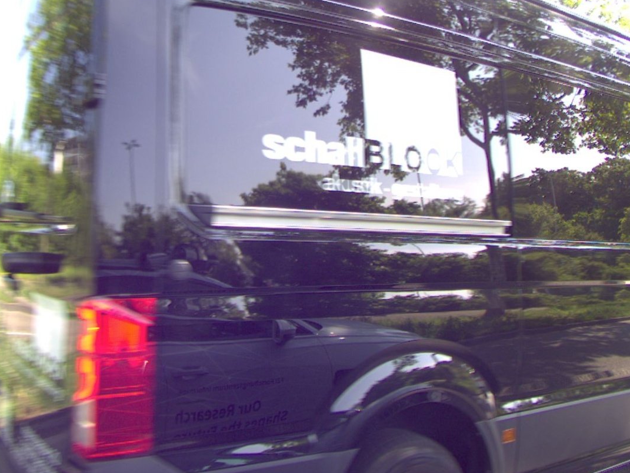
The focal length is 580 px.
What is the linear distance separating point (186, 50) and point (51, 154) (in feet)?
1.45

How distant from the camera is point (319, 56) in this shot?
1.95 meters

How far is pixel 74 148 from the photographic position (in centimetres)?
144

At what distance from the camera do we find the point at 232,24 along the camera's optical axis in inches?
63.6

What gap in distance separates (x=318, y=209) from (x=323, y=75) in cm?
43

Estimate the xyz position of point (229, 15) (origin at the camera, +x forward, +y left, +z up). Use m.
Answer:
(1.65, 0.25, 0.62)

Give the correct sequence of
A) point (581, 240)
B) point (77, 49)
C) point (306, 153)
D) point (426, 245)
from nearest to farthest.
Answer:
1. point (77, 49)
2. point (306, 153)
3. point (426, 245)
4. point (581, 240)

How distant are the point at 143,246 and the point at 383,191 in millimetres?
941

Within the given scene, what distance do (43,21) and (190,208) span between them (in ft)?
2.00

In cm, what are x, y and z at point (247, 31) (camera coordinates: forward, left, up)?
(166, 20, 57)

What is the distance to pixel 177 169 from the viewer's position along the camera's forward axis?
53.9 inches

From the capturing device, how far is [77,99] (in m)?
1.46

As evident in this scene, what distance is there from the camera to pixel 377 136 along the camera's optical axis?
211 cm

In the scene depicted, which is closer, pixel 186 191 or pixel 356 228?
pixel 186 191

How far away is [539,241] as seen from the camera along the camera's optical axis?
274cm

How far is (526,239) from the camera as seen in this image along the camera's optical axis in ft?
8.59

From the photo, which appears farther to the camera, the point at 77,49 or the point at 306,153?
the point at 306,153

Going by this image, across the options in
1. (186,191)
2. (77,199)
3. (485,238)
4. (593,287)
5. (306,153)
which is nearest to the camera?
(77,199)

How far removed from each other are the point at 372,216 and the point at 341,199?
20 cm

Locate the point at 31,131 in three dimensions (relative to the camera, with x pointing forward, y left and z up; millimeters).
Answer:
(1371, 711, 253)

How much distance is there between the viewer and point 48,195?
122 cm

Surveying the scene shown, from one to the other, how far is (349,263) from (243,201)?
402mm

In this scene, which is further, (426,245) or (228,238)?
(426,245)
